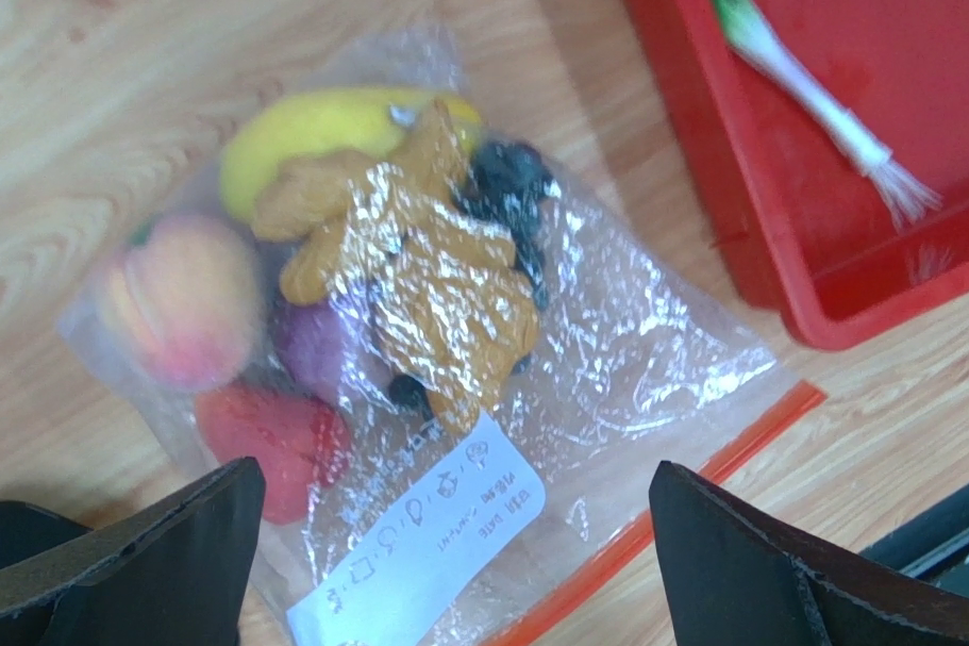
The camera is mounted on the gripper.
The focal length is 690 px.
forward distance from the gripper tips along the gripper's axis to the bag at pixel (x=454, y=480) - 80 millimetres
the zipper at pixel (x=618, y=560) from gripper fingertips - 167 millimetres
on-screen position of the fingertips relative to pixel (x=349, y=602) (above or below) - above
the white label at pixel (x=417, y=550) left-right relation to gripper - left
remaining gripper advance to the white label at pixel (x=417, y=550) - 56 millimetres
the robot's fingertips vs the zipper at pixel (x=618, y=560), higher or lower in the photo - higher
